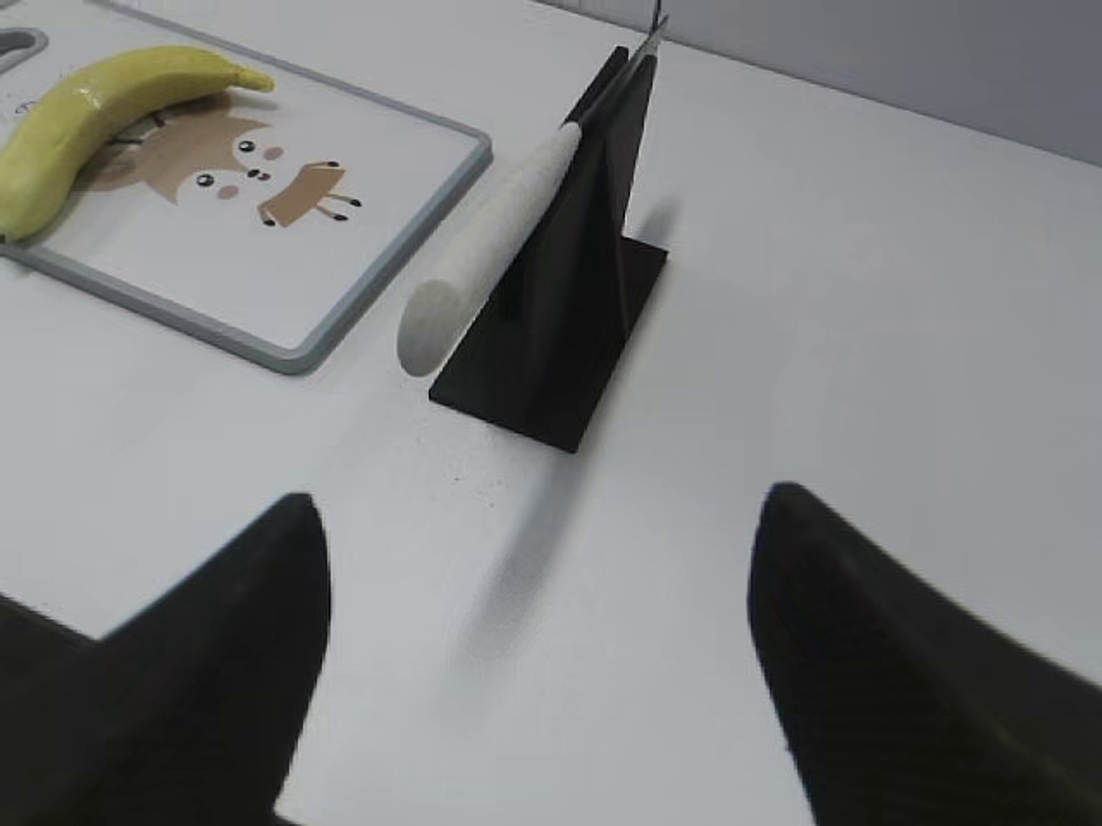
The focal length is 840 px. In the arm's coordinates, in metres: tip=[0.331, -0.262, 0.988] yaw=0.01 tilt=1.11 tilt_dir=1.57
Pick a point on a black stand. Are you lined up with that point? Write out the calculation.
Black stand: at (560, 310)
Spot straight below the gripper: below the picture
Offset right in the picture ≈ 0.018 m
Offset up in the picture ≈ 0.219 m
Picture right, in the arm's axes = (cos(yaw), sin(yaw)) = (cos(0.01), sin(0.01)) = (1.000, 0.010)
Picture up, in the arm's axes = (-sin(yaw), cos(yaw)) = (-0.010, 1.000)
Move = offset right * picture right + offset up * picture up = 0.018 * (1.000, 0.010) + 0.219 * (-0.010, 1.000) = (0.016, 0.219) m
New position = tip + move = (0.331, -0.262) + (0.016, 0.219) = (0.347, -0.043) m
Length of the move = sqrt(0.016^2 + 0.219^2) = 0.220 m
Lined up (within 0.02 m)? 0.220 >= 0.02, so no
